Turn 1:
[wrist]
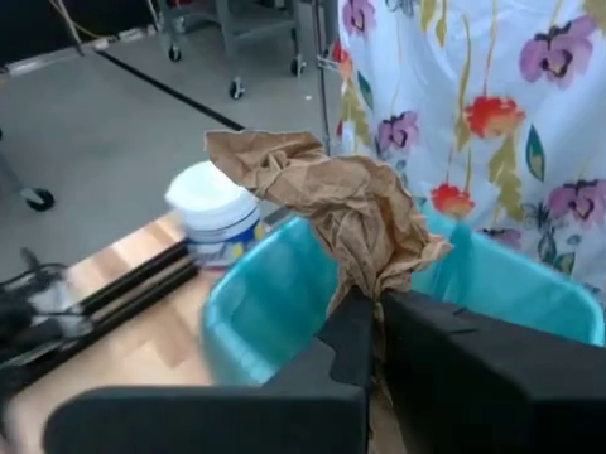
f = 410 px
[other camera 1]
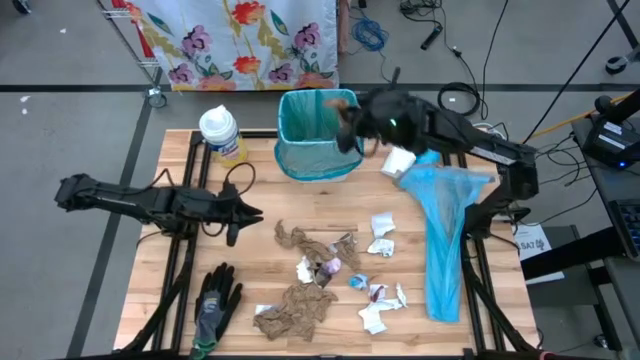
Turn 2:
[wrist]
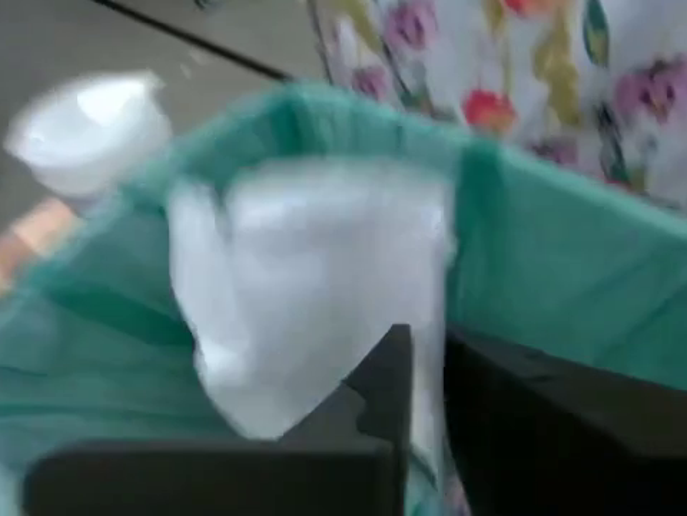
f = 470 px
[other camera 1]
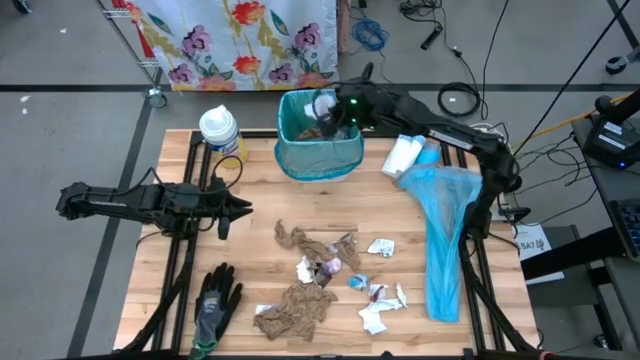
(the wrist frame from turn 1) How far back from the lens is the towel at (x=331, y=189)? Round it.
0.1 m

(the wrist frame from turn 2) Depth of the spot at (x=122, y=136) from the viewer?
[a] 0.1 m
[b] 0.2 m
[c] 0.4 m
[c]

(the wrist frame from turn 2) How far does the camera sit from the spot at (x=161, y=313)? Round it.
0.2 m

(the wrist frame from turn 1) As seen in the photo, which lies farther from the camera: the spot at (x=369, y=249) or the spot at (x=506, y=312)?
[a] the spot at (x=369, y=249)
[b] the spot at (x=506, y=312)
[b]

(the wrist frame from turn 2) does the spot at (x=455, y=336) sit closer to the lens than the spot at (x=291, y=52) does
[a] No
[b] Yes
[b]

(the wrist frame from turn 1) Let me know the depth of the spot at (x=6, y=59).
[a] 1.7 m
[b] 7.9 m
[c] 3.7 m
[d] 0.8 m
[c]

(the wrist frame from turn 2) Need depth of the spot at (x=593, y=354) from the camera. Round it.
0.2 m

